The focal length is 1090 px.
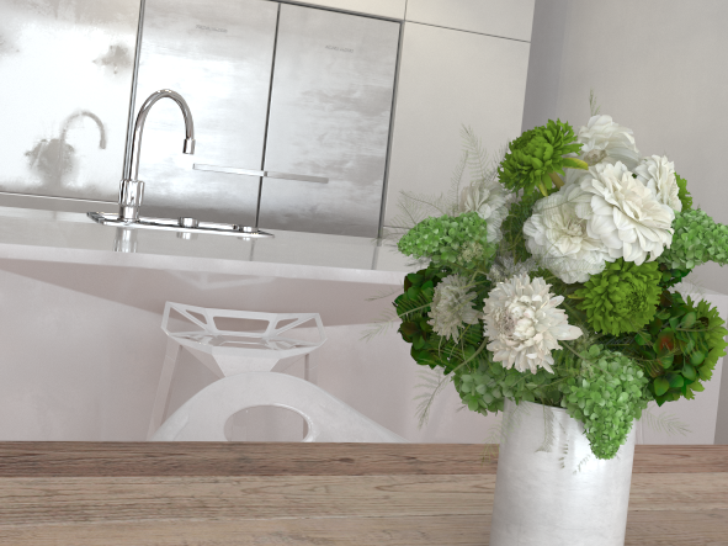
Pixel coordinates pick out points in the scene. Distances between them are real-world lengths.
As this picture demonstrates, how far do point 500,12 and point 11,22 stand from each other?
2.10 m

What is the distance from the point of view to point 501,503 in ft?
3.46

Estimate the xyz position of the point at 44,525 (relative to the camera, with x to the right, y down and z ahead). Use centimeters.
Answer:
(-30, 24, 108)

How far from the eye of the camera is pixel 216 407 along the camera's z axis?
203cm

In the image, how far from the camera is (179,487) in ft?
4.07

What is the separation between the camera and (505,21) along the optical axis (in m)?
4.93

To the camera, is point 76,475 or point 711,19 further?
point 711,19

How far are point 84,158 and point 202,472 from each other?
3298mm

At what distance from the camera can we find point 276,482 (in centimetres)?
129

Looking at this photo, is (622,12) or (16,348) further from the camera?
(622,12)

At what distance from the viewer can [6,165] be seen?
431cm

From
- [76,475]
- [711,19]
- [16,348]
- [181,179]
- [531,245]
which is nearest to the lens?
[531,245]

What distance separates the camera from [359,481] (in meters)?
1.33

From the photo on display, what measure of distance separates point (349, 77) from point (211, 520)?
376cm

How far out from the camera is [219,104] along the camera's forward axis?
180 inches

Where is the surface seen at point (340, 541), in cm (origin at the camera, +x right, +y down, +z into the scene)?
(-2, 27, 111)

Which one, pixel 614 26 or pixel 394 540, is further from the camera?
pixel 614 26

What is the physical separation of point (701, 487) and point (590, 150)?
0.62 meters

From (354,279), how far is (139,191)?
737 mm

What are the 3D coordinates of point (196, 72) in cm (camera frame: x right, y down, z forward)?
(-69, -83, 452)

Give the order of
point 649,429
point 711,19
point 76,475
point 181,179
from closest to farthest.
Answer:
1. point 76,475
2. point 649,429
3. point 711,19
4. point 181,179

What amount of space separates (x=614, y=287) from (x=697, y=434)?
95.3 inches

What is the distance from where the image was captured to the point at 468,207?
0.99 meters
